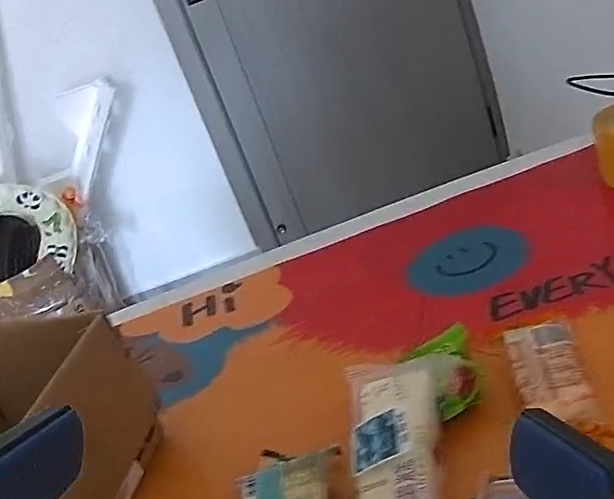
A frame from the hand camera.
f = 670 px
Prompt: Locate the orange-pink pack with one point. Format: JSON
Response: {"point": [554, 373]}

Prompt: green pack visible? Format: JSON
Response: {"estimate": true}

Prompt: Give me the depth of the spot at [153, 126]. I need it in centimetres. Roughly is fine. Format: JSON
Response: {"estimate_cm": 196}

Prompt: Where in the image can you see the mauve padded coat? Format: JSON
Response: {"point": null}

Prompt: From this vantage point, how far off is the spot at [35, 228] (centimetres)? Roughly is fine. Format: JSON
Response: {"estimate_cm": 175}

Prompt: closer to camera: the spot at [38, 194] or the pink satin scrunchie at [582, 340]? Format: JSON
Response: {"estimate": null}

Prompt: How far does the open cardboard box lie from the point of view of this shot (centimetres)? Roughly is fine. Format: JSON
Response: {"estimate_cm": 37}

